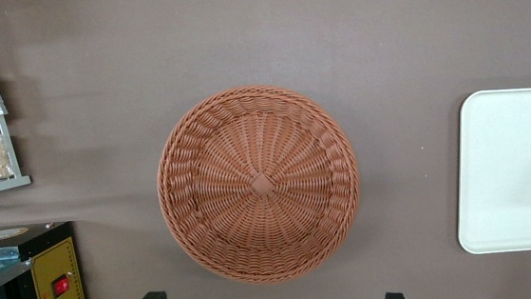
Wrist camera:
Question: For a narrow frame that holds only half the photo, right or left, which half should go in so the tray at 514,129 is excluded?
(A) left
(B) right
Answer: (A) left

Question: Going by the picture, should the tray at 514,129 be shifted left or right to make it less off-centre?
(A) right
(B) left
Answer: (B) left

